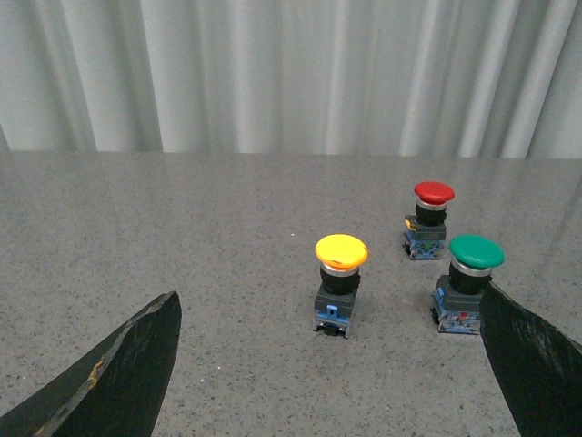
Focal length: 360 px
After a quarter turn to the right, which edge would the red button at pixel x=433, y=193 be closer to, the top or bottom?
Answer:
bottom
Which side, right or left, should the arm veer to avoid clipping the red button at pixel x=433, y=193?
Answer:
left
